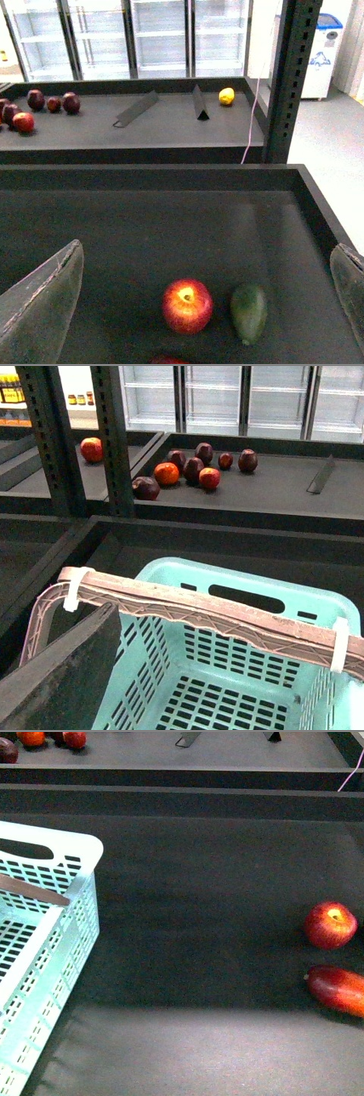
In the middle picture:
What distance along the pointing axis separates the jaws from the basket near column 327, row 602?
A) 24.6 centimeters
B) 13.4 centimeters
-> A) 24.6 centimeters
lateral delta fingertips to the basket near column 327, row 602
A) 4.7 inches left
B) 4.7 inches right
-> B) 4.7 inches right
